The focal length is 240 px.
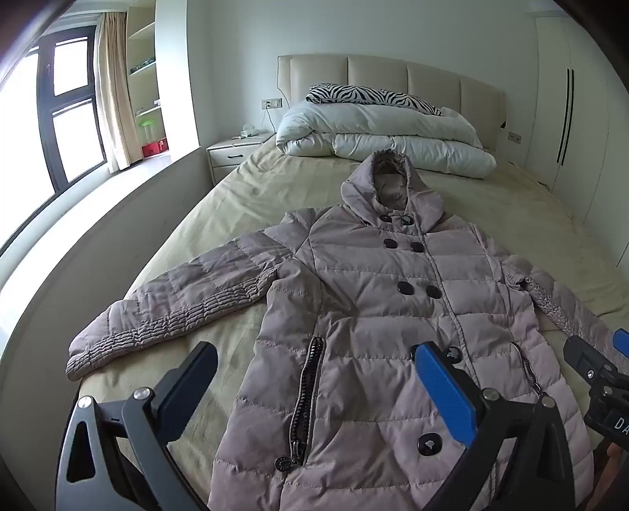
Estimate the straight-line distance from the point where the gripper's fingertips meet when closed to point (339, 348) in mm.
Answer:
162

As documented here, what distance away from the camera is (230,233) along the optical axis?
514 millimetres

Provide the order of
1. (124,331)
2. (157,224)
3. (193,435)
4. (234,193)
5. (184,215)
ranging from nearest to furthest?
(193,435)
(124,331)
(234,193)
(157,224)
(184,215)

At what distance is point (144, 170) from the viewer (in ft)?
4.420

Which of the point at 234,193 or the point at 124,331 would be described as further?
the point at 234,193

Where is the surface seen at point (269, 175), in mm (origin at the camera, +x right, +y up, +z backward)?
(-164, 343, -804)

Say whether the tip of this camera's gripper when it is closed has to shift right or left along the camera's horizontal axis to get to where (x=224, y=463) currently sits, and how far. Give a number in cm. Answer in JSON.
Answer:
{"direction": "left", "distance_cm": 9.0}

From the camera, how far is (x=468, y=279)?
0.370 metres

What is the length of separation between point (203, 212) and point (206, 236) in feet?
0.486

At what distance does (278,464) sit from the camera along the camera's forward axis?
17.7cm

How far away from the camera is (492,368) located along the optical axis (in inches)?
9.34

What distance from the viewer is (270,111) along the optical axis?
1802 millimetres

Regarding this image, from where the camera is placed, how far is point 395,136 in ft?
2.862

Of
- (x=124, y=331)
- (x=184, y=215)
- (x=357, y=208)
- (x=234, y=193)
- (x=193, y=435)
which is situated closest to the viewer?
(x=193, y=435)

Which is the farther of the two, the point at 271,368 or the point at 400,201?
the point at 400,201

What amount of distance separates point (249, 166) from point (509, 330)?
3.319 ft

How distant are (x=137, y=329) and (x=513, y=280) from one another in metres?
0.664

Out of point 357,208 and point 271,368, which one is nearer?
point 271,368

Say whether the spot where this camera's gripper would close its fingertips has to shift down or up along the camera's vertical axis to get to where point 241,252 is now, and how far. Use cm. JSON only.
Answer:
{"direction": "up", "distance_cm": 7.0}

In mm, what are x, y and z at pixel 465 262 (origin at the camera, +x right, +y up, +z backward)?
(294, 17, -404)

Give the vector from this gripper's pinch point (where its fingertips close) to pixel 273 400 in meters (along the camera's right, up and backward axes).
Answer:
(-0.044, -0.104, -0.100)

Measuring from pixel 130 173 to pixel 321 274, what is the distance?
1.980 m

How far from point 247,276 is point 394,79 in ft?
6.473

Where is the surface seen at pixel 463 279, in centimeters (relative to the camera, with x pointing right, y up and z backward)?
(26.5, -1.4, -37.1)

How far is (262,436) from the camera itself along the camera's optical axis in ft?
0.649

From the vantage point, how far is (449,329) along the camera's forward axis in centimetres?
29.6

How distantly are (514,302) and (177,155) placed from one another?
2.134 m
